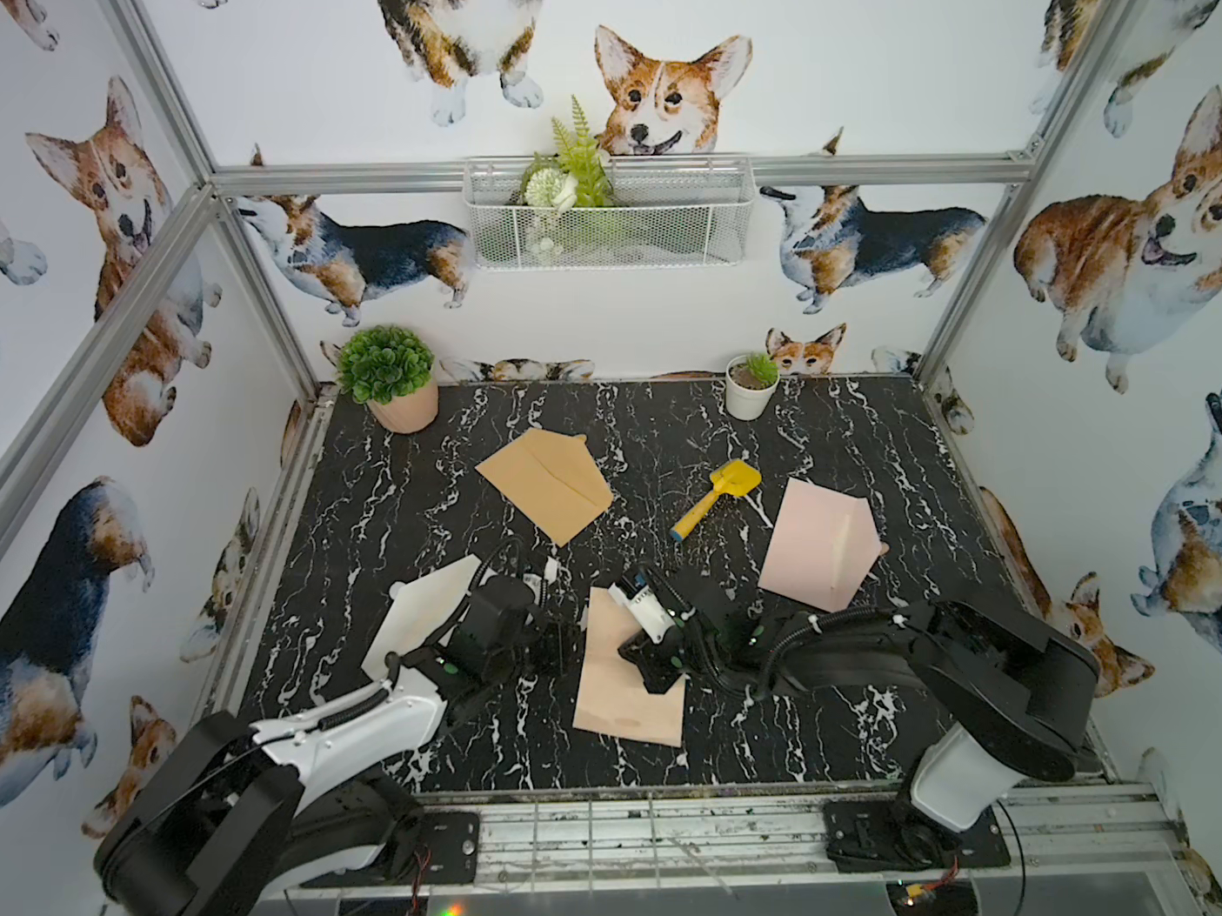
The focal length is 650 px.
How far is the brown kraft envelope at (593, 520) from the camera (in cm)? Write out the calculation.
Edges: (571, 544), (615, 495)
Actual span ≈ 10.7 cm
Span in the image = sqrt((615 - 571)^2 + (544 - 495)^2) = 66 px
Depth = focal length * actual span / span in the image = 650 * 10.7 / 66 = 105.4 cm
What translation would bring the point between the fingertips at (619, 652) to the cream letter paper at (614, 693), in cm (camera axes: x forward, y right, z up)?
-1.5, -0.8, -5.0
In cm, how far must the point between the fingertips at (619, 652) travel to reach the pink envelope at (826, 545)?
37.0
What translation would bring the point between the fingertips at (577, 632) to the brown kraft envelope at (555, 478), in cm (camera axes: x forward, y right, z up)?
22.1, -4.3, 19.4
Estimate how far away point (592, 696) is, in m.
0.87
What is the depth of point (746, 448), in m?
1.14
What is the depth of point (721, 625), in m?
0.71
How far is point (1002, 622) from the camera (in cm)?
49.5
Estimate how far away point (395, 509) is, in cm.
106.5
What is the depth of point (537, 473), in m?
1.10
